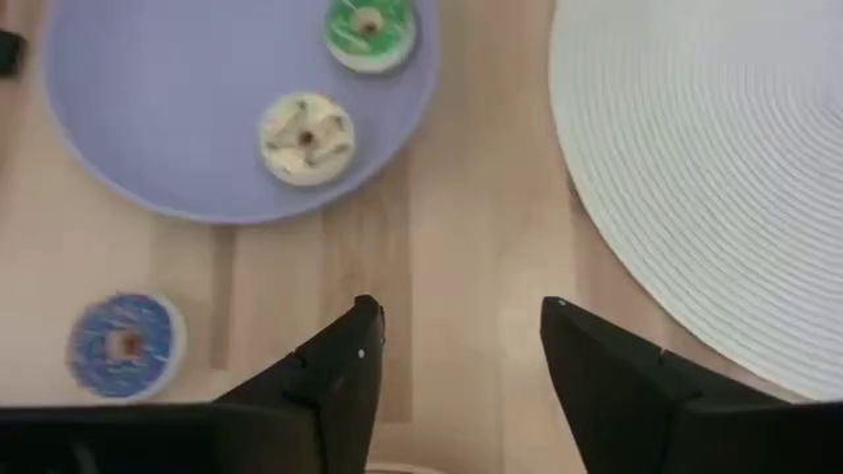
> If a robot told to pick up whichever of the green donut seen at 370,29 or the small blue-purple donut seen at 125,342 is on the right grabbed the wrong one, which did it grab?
The small blue-purple donut
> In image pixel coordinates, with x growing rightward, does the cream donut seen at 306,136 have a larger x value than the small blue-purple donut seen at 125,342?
Yes
